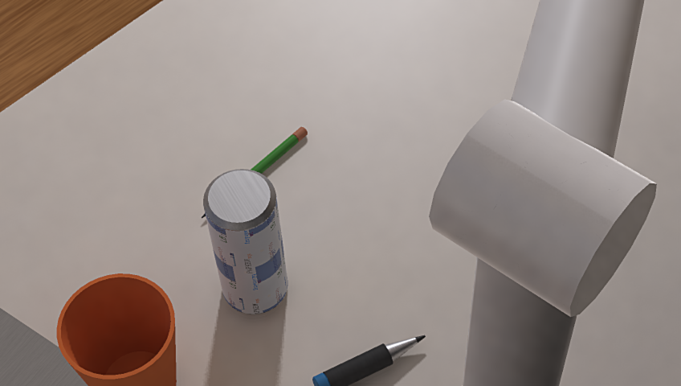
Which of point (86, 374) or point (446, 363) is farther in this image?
point (446, 363)

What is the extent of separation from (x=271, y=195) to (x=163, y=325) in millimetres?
129

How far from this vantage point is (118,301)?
37.70 inches

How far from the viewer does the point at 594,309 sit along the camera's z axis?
1.023 metres

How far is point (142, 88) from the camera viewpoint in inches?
45.68

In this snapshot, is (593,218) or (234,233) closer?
(593,218)

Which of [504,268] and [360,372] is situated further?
[360,372]

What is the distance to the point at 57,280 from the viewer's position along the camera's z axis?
105.3 cm

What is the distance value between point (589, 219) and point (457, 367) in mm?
504

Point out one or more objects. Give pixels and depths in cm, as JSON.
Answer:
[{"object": "can", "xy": [246, 240], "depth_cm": 93.2}, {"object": "cup", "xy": [120, 333], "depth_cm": 98.6}]

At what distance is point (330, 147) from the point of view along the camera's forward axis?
3.666 ft

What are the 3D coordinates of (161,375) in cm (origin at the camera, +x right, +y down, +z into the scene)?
(-12.8, 13.1, 93.0)

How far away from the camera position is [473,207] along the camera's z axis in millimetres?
531

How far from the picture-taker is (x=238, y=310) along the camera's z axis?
1026 mm

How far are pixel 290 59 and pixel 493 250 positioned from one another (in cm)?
66.3

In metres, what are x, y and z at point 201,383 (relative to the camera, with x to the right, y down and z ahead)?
(-0.107, 0.146, 0.998)

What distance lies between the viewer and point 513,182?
52.3cm

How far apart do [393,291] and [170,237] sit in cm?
19.1
